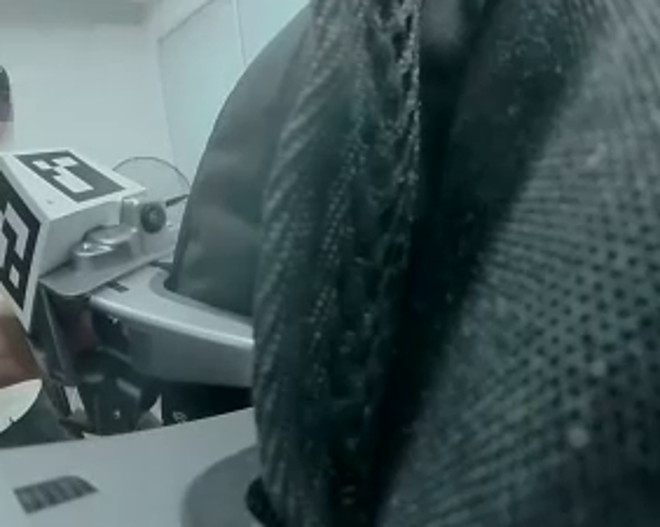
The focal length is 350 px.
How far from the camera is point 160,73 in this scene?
8.722ft

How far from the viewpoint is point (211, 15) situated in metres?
2.08

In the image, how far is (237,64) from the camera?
2054 mm

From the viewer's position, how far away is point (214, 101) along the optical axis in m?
2.30

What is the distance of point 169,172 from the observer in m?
2.52
